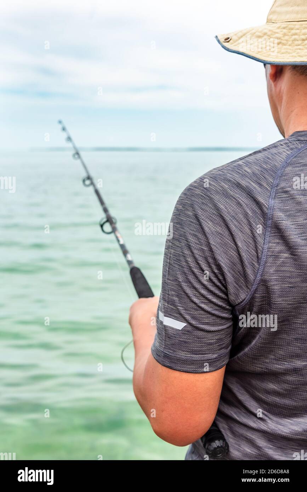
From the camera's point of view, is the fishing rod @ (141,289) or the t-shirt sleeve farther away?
fishing rod

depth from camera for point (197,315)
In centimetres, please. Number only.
112.5

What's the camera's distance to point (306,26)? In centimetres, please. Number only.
118.3

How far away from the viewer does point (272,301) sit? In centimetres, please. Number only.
110.8

